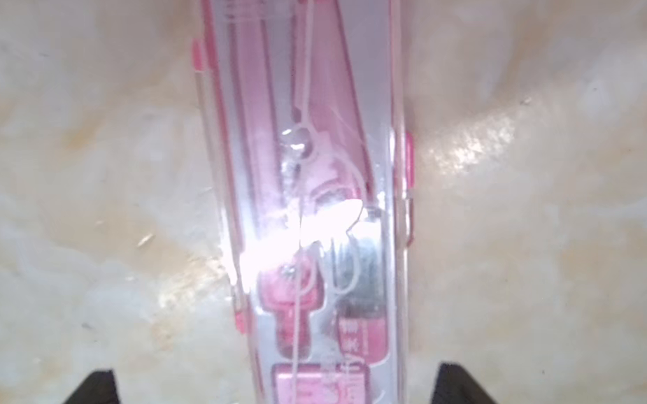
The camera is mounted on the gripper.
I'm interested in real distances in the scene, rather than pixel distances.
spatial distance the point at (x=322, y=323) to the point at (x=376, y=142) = 6 cm
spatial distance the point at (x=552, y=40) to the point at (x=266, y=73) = 8 cm
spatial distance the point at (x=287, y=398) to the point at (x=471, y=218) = 8 cm
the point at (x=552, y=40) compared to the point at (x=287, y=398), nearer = The point at (x=552, y=40)
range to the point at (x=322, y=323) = 15 cm
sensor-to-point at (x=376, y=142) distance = 13 cm
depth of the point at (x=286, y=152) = 13 cm
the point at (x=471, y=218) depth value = 15 cm
